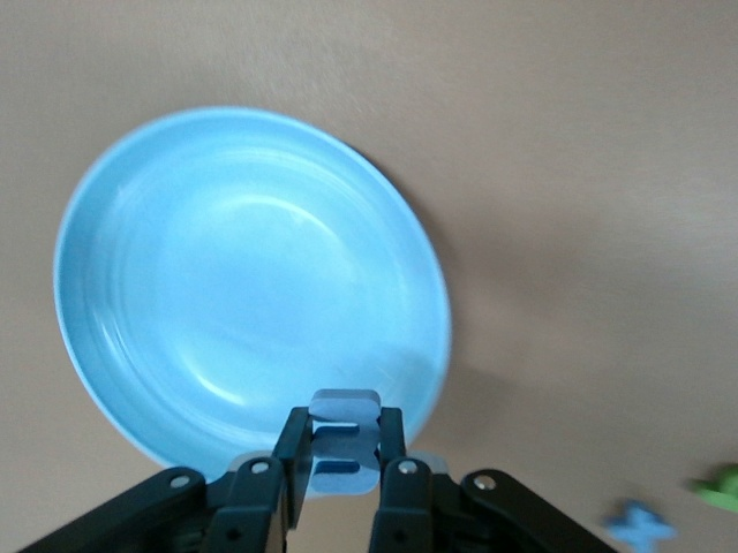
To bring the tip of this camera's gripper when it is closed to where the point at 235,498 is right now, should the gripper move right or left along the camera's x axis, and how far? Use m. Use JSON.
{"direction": "left", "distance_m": 0.021}

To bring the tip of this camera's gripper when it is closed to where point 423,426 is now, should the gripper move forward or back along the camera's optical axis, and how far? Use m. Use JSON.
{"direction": "forward", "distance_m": 0.082}

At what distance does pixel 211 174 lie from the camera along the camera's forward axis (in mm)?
218

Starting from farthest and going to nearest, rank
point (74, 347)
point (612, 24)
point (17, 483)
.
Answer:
point (17, 483) → point (74, 347) → point (612, 24)

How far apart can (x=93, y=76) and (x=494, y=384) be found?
25.6 cm

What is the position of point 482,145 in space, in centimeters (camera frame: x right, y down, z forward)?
(5.1, -6.3, 20.6)

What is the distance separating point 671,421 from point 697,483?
4.0cm

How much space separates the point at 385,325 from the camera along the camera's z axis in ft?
0.748

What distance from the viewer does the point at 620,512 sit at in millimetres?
245

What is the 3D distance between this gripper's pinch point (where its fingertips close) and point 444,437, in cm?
9.9

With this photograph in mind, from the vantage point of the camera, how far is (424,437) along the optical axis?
24.8 cm

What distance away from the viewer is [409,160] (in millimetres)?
211

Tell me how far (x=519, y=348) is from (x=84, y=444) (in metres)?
0.271

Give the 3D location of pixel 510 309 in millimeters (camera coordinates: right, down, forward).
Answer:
(69, 14, 224)

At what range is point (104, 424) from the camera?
0.274m

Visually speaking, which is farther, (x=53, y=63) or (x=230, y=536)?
(x=53, y=63)

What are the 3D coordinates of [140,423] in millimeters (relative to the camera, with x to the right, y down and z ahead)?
(-130, 79, 248)

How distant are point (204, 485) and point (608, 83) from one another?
0.216m

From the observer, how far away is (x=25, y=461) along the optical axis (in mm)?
289

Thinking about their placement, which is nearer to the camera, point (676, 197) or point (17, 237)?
point (676, 197)

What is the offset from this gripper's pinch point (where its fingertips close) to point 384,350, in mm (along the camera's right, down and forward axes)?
(16, -26, 67)

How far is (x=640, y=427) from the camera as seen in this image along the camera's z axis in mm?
231

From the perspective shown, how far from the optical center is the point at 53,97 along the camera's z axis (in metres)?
0.225

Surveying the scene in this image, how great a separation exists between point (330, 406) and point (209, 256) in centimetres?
12.0

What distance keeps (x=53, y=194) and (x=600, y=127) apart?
0.277 metres

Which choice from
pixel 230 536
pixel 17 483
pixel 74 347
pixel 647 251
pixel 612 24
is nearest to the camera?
pixel 230 536

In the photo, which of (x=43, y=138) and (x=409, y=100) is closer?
(x=409, y=100)
